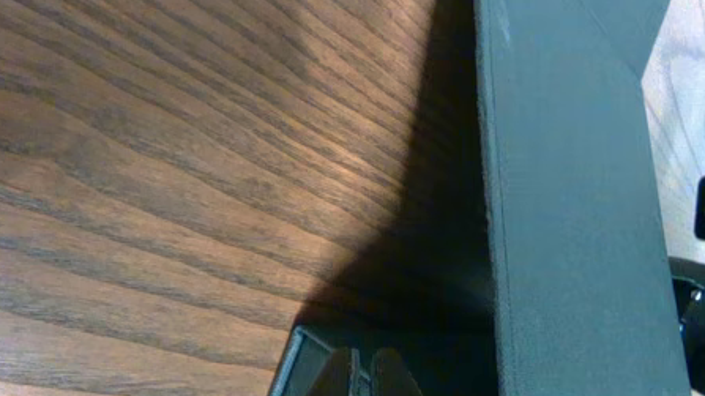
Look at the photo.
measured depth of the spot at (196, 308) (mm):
146
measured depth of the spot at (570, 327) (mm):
154
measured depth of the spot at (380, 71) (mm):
168
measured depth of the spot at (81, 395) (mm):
131
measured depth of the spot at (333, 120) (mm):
160
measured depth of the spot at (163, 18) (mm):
118
